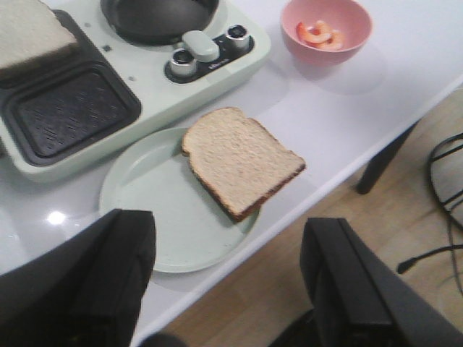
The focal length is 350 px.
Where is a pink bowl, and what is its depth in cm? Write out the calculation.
Position in the image: (344, 14)
Opposite edges: (282, 33), (370, 33)
Size in pixels = 370 - 282 = 88 px
Real size ~ 12.8 cm
Depth = focal length * real size / size in pixels = 350 * 12.8 / 88 = 50.9 cm
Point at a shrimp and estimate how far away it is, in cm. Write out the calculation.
Position in the image: (311, 37)
Opposite edges: (297, 30), (326, 40)
Size in pixels = sqrt((326 - 297)**2 + (40 - 30)**2) = 31 px
Real size ~ 4.9 cm
Depth = focal length * real size / size in pixels = 350 * 4.9 / 31 = 55.3 cm
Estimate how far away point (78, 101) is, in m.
0.421
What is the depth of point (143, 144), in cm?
43.9
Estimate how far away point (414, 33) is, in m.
0.600
